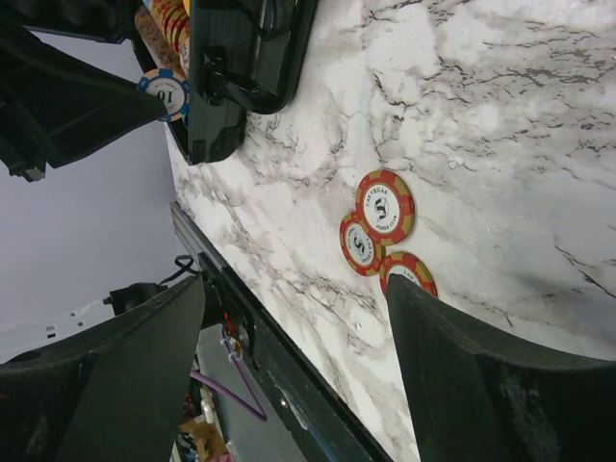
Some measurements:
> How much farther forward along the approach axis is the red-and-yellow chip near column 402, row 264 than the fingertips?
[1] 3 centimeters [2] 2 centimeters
[1]
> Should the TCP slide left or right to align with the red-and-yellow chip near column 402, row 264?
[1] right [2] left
[1]
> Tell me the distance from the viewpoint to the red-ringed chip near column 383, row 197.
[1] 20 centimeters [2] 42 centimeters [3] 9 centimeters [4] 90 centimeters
[1]
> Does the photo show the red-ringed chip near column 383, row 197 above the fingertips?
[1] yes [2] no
[1]
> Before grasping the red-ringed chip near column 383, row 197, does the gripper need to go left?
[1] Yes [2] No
[2]
